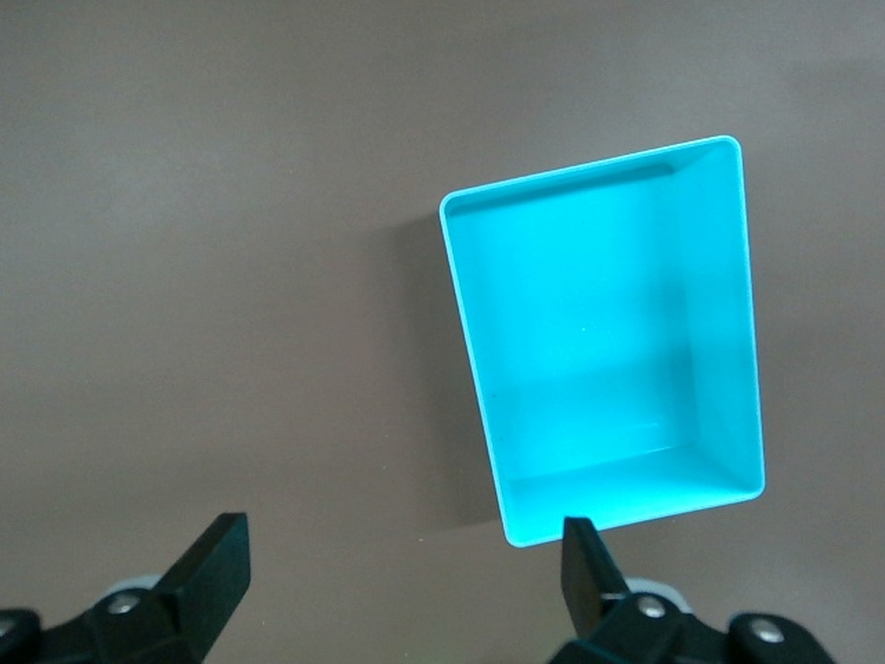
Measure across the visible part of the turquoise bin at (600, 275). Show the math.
Real size ≈ 25.8 cm
Edge pixels: (473, 371), (752, 314)
Size in pixels = √((752 - 473)² + (371 - 314)²) = 285 px
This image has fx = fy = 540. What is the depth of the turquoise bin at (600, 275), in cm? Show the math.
Depth = focal length × real size / size in pixels = 540 × 25.8 / 285 = 48.9 cm
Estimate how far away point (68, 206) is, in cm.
50.3
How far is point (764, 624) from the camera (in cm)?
9.6
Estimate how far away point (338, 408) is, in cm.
55.5
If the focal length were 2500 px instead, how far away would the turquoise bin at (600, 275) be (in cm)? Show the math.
Depth = focal length × real size / size in pixels = 2500 × 25.8 / 285 = 226.3 cm
